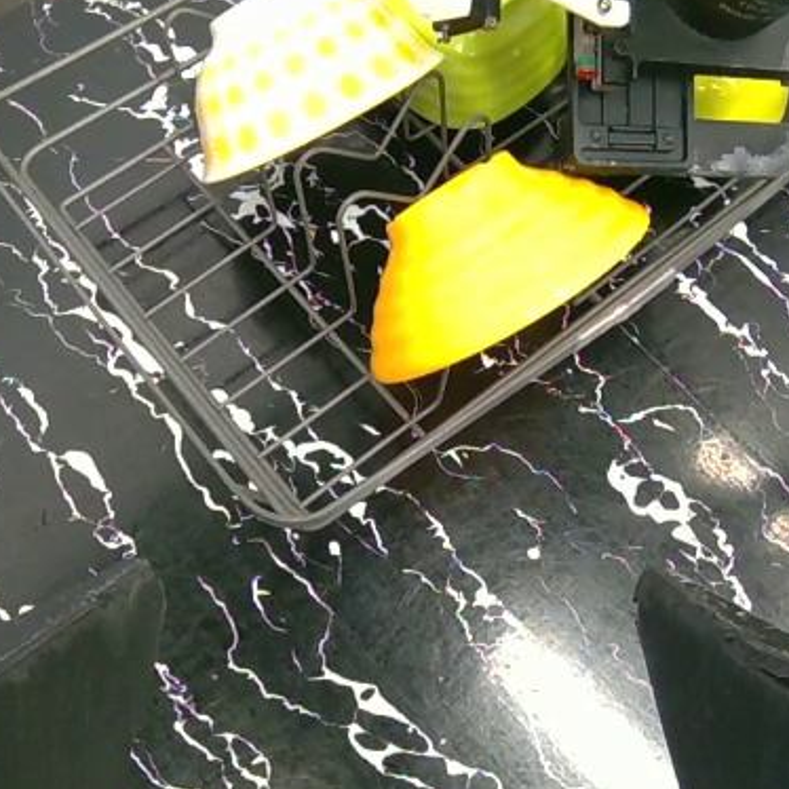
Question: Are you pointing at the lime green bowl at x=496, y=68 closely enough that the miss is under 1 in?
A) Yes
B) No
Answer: B) No

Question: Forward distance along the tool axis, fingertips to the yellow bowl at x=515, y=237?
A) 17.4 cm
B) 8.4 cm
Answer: A) 17.4 cm

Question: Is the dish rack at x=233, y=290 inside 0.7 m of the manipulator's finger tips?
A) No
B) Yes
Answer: B) Yes

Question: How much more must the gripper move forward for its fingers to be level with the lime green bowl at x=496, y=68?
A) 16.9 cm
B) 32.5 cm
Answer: B) 32.5 cm

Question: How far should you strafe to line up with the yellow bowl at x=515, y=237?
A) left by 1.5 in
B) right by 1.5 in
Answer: B) right by 1.5 in

